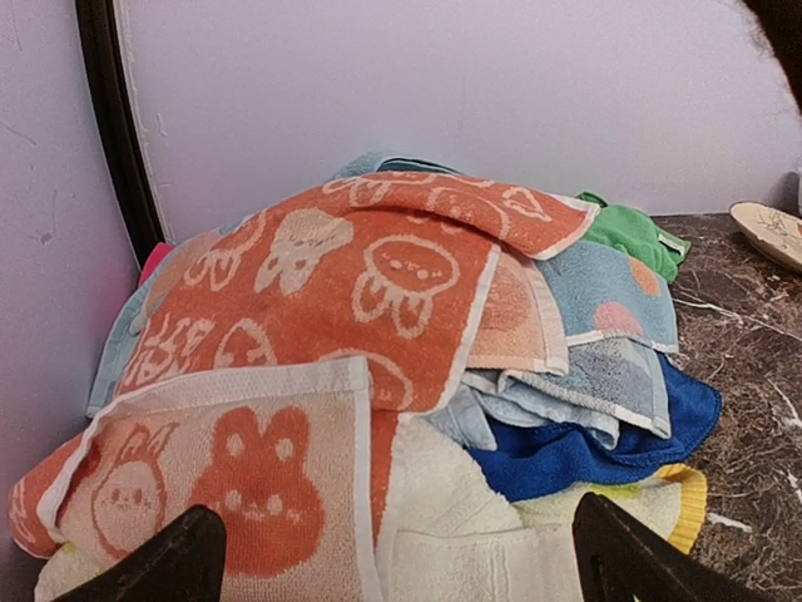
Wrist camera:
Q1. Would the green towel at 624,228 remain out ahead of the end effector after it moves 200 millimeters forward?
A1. yep

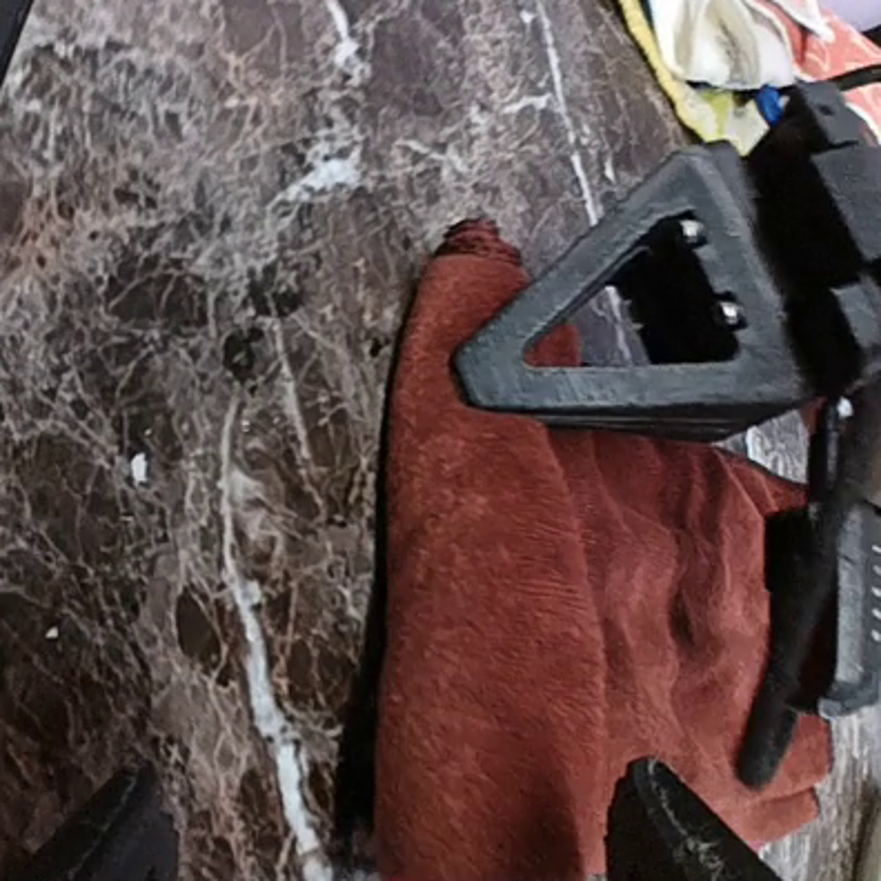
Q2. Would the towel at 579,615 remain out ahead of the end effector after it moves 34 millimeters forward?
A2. yep

